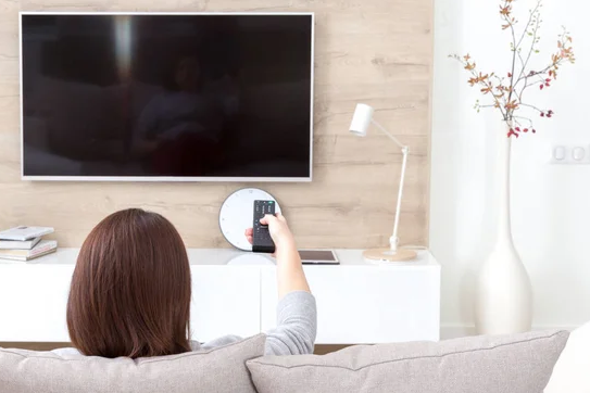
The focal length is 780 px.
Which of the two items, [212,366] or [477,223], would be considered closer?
[212,366]

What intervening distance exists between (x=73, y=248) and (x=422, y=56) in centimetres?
190

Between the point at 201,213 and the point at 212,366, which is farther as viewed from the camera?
the point at 201,213

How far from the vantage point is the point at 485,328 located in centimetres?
357

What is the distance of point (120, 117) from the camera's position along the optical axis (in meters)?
3.65

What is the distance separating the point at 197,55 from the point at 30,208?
1.09m

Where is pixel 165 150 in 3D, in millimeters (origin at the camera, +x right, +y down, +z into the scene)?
(-605, -216, 3667)

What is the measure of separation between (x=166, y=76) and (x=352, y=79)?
2.84 ft

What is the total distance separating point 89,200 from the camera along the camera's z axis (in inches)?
148

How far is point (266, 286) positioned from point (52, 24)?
1556mm

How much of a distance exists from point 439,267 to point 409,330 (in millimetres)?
305

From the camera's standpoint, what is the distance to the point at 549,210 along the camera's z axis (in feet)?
12.6

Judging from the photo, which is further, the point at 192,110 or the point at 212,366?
the point at 192,110

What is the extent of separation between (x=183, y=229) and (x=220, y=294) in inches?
19.6

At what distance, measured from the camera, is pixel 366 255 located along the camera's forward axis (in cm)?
351

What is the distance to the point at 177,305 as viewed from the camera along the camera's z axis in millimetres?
1367

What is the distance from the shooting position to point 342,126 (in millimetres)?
3705

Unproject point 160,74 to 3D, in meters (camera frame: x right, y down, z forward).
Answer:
(-0.62, -0.57, 3.63)

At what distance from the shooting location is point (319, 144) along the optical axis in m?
3.71

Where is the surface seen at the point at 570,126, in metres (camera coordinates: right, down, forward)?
(1.33, -0.34, 3.79)

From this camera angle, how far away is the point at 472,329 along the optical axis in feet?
12.7
